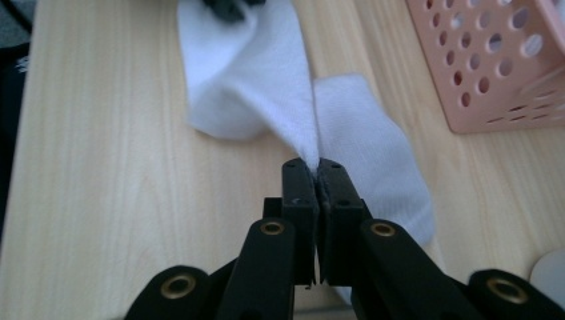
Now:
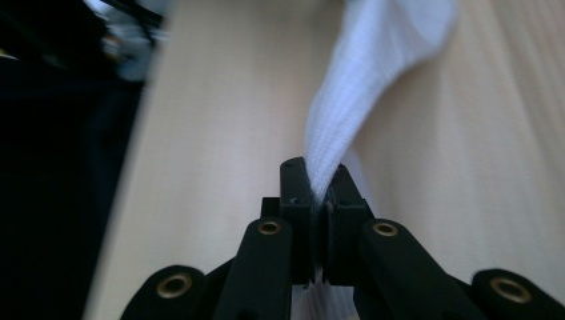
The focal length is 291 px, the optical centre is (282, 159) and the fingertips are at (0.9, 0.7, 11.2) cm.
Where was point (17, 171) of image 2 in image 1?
out of view
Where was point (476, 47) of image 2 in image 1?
[340, 25]
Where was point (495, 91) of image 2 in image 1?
[354, 60]
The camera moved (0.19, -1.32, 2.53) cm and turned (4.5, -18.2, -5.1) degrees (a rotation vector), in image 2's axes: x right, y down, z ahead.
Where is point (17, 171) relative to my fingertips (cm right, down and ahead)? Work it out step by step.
Match in image 1: out of view, so can't triangulate
Depth ≈ 21.0 cm
Right of the camera ≈ -19.3 cm
Down from the camera ≈ 0.8 cm
Offset = (right, down, depth) − fingertips = (-19.3, 0.8, 21.0) − (0.9, 0.7, 11.2) = (-20.2, 0.1, 9.8) cm
Would the fingertips close on that exact spot? no
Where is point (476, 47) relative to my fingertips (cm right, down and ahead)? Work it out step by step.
Match in image 1: (340, 25)
Lens distortion: small
Without the rotation = (340, 25) rotated by (-4.5, 18.2, 5.1) degrees = (455, 47)
Parallax in x = 455 − 476 = -21 px
Pixels from centre = 455 − 282 = 173 px
Depth = (focal length × move right − pixels from centre × move ahead) / parallax = (291 × 0.19 − 173 × 2.53) / (-21) = (55.29 − 437.69) / (-21) = -382.4 / (-21) = 18.2 cm
Right of the camera ≈ 12.3 cm
Down from the camera ≈ -7.1 cm
Offset = (right, down, depth) − fingertips = (12.3, -7.1, 18.2) − (0.9, 0.7, 11.2) = (11.4, -7.8, 7.0) cm
Would the fingertips close on that exact spot? no
